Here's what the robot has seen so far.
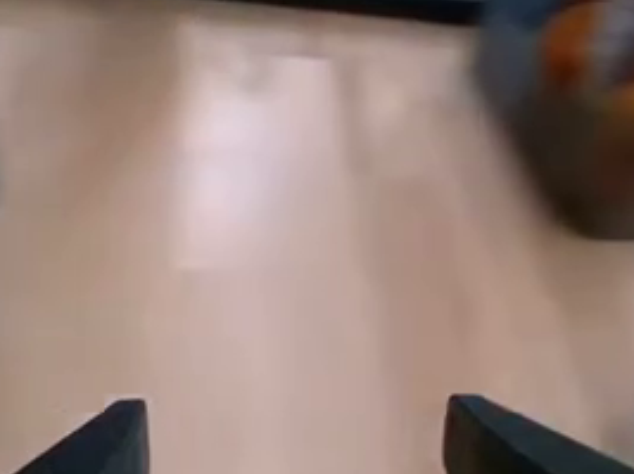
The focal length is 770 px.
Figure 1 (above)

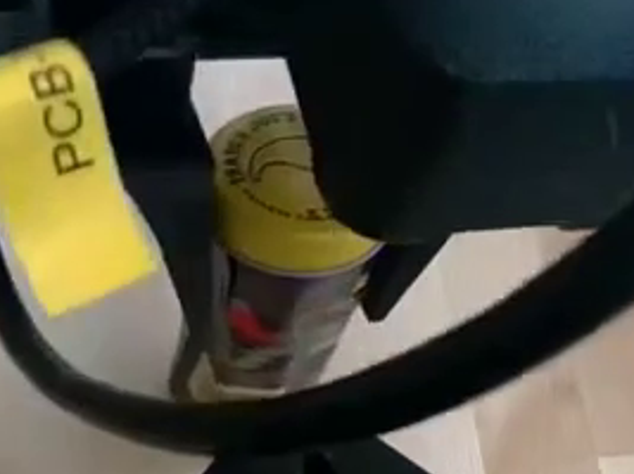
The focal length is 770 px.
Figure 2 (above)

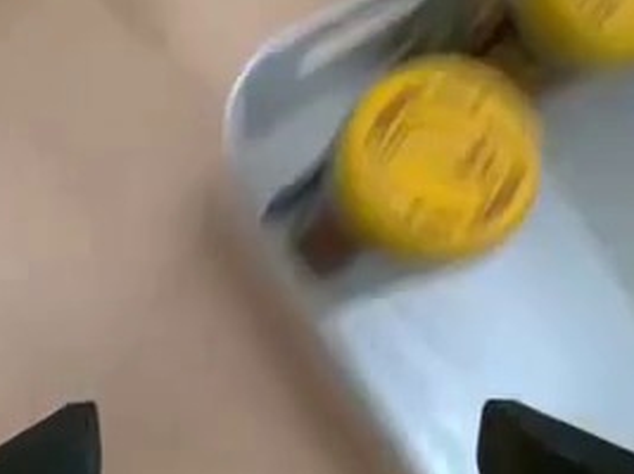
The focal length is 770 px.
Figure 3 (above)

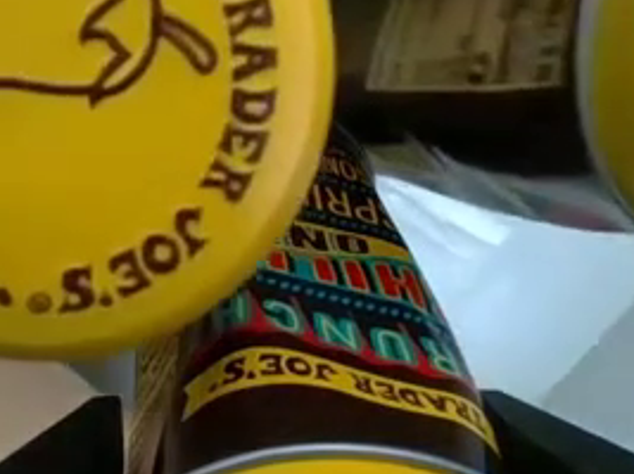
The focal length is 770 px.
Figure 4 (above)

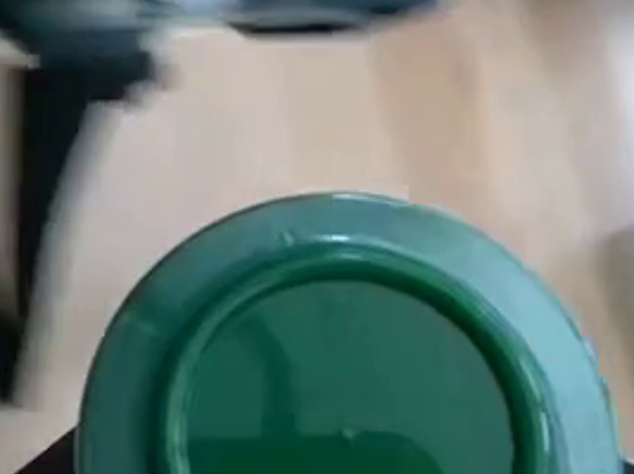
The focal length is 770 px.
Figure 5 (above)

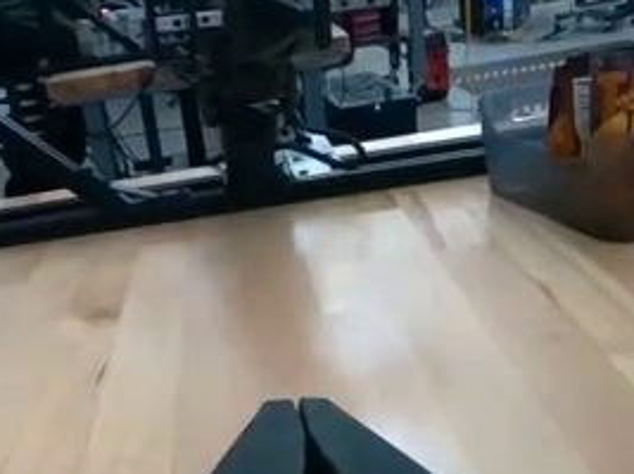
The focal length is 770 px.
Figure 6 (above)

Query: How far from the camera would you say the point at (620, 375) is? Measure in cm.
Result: ~41.1 centimetres
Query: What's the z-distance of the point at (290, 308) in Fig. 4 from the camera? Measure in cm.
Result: ~8.6 centimetres
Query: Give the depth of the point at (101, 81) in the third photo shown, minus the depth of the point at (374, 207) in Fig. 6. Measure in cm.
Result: -43.4 centimetres
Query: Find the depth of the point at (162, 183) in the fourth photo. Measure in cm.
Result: ~6.2 centimetres
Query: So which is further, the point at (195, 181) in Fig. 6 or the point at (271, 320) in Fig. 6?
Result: The point at (195, 181) in Fig. 6
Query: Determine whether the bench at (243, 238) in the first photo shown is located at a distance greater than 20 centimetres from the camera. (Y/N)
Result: Y
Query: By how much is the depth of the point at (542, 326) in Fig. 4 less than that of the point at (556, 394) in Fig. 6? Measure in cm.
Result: 18.9 centimetres
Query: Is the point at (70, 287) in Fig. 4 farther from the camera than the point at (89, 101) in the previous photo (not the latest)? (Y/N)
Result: N
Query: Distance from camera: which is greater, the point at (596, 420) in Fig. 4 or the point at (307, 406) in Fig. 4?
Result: The point at (596, 420) in Fig. 4
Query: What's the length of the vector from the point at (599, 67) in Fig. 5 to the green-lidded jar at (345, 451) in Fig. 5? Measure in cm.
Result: ~38.0 centimetres
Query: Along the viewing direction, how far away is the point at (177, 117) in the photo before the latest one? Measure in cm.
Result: ~30.1 centimetres
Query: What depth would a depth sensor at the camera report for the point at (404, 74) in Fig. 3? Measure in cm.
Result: ~19.3 centimetres
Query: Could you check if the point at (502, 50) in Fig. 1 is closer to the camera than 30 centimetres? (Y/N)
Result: N
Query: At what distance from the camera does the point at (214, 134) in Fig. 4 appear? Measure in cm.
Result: ~6.1 centimetres
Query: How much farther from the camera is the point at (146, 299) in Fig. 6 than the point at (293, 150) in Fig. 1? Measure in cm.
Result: 12.2 centimetres
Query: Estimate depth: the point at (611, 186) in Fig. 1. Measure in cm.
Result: ~42.3 centimetres
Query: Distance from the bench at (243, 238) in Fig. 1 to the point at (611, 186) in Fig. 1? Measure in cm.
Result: ~19.3 centimetres
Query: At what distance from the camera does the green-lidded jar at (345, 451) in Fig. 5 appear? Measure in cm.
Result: ~6.4 centimetres
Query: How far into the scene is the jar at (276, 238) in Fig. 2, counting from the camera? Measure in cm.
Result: ~18.2 centimetres
